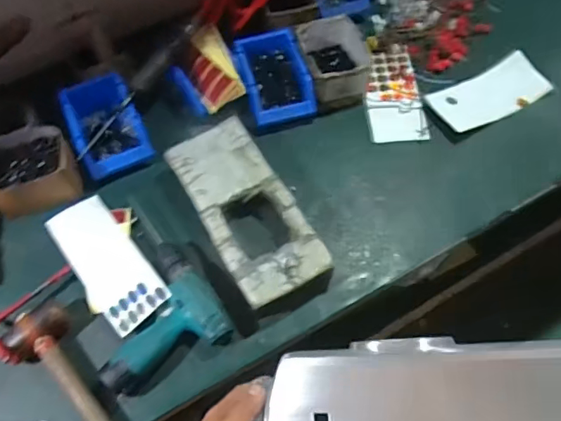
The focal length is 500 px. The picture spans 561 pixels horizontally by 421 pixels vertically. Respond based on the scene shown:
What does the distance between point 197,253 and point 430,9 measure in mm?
744

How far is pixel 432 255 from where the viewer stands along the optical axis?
844mm

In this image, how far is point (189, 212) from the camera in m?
0.891

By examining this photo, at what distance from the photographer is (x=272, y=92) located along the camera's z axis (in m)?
0.992

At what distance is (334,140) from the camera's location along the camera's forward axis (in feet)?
3.146

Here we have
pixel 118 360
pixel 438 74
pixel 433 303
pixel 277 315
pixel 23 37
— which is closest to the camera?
pixel 118 360

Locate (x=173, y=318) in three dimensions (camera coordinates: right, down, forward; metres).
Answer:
(-0.161, 0.162, 0.746)

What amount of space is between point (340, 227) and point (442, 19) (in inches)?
21.96

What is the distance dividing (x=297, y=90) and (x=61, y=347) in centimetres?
63.7

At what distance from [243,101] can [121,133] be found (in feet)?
0.815

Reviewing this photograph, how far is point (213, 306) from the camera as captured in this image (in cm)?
75.2

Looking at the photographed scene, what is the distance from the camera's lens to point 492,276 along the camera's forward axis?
140.9cm

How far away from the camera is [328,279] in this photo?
82.0cm

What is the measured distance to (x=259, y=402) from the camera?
0.517m

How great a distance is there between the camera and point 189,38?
971 millimetres

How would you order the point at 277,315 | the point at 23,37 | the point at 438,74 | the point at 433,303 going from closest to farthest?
the point at 277,315, the point at 23,37, the point at 438,74, the point at 433,303

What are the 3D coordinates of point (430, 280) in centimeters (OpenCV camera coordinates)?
(46.9, 21.8, 155.6)

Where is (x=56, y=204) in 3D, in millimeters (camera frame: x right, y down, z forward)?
(-387, -10, 863)

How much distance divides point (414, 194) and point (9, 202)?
69.8cm

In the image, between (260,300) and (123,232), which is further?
(123,232)

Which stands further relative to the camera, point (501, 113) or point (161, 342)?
point (501, 113)

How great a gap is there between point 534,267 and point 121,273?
45.98 inches
